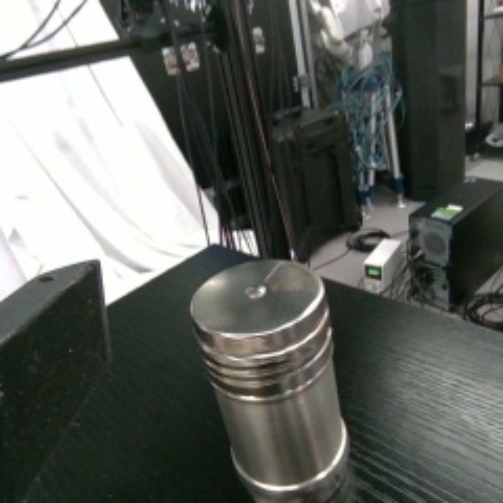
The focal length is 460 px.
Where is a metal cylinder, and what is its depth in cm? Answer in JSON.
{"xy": [260, 321], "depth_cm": 12.7}
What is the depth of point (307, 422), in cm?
13.9
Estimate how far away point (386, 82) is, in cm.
214.4
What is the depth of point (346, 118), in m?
2.060
